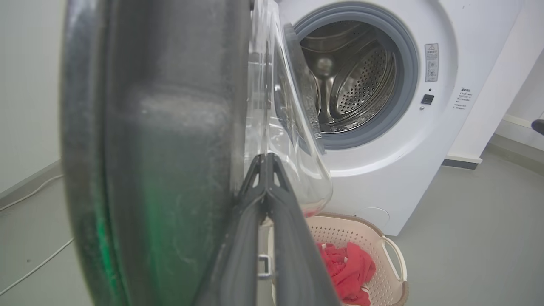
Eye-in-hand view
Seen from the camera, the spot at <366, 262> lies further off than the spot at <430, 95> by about 7 cm.
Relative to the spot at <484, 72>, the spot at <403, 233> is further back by 33 cm.
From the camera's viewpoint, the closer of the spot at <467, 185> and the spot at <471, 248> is the spot at <471, 248>.
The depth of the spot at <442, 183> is 102 cm.
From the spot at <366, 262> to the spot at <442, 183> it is 77 cm.
